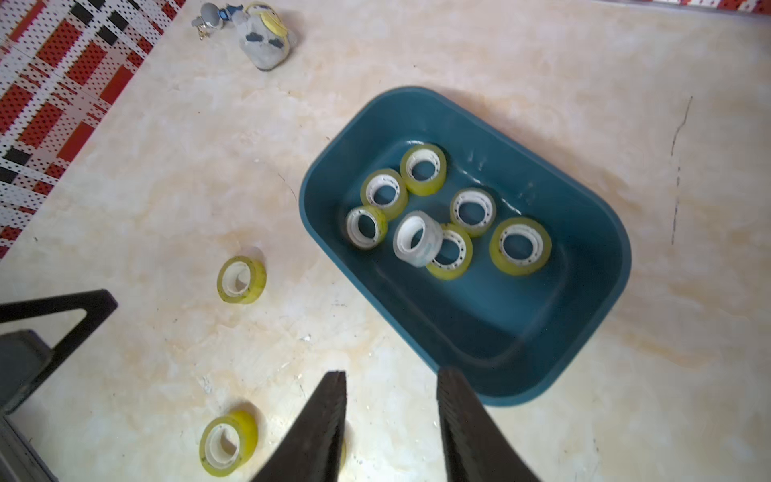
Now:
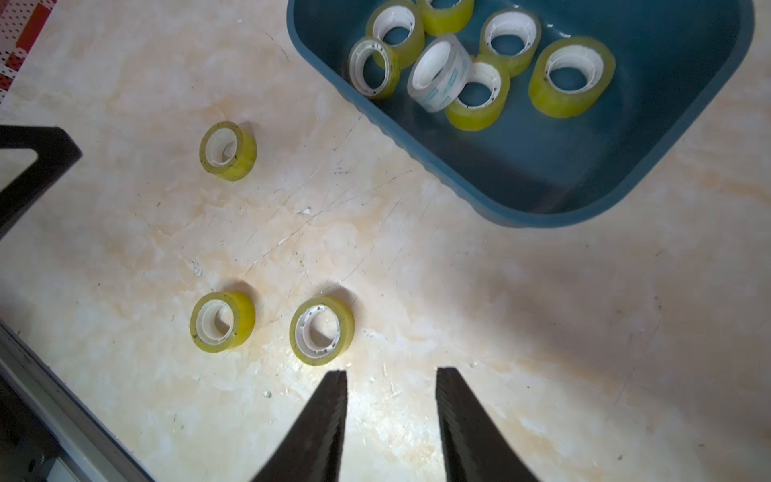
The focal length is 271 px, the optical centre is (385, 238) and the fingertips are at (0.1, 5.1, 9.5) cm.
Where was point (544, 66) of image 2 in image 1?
[499, 236]
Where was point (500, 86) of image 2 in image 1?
[466, 249]
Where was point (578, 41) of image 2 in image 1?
[523, 221]
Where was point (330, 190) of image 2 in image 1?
[328, 320]
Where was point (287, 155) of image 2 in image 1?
[292, 284]
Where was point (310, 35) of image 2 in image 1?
[315, 203]
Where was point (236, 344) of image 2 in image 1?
[239, 465]
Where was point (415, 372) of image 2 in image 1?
out of view
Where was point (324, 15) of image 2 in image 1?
[327, 187]
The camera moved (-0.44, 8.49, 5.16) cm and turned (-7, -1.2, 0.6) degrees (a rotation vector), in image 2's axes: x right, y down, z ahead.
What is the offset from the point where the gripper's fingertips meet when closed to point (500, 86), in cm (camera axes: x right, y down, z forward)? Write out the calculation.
In image 1: (466, 249)
Lens distortion: small, but non-square pixels can throw off triangulation
Estimated depth: about 20.1 cm
Right of the camera: about 8.6 cm
Down from the camera: about -10.6 cm
Offset = (right, down, depth) - fingertips = (8.6, -10.6, 20.1) - (0.1, 5.1, 9.5) = (8.5, -15.7, 10.6) cm
Is that point where the fingertips would close? no
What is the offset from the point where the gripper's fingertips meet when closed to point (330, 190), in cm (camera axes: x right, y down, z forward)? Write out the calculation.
In image 1: (328, 320)
Lens distortion: small, but non-square pixels can throw off triangulation
Estimated depth: about 23.9 cm
Right of the camera: about -4.8 cm
Down from the camera: about -4.0 cm
Offset = (right, down, depth) - fingertips = (-4.8, -4.0, 23.9) - (0.1, 5.1, 9.5) = (-4.9, -9.1, 14.4) cm
Is that point where the fingertips would close? no
